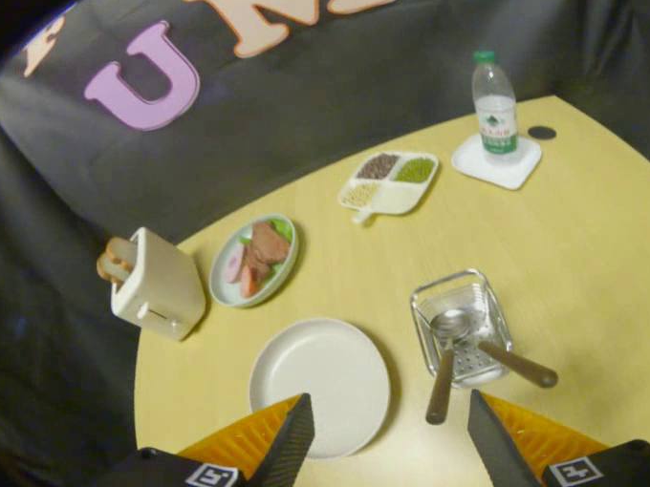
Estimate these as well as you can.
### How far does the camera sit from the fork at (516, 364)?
Roughly 152mm.

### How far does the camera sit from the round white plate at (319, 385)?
Roughly 350mm.

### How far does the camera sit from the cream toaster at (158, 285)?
Roughly 502mm.

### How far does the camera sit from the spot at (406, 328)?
Roughly 354mm.

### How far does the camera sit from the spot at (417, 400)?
Roughly 286mm.

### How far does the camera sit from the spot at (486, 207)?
Roughly 417mm.

